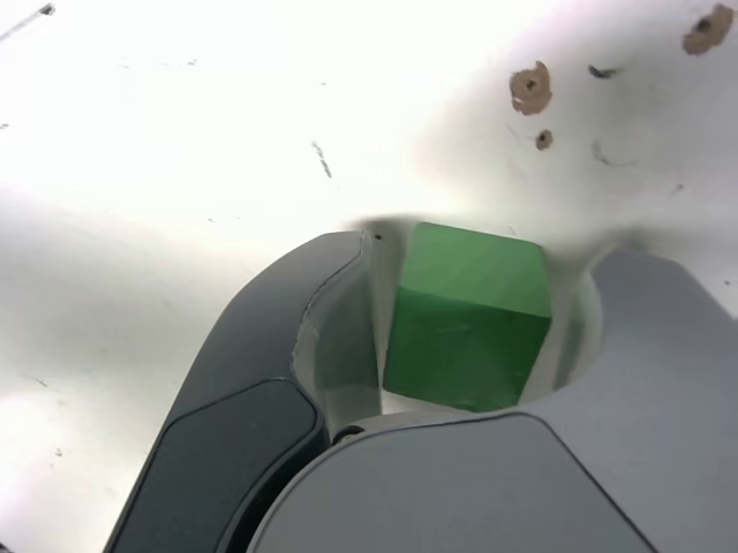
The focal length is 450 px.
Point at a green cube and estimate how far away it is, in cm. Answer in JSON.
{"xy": [468, 318], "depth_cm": 12.0}
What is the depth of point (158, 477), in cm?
6.4
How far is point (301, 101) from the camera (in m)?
0.14
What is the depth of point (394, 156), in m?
0.14
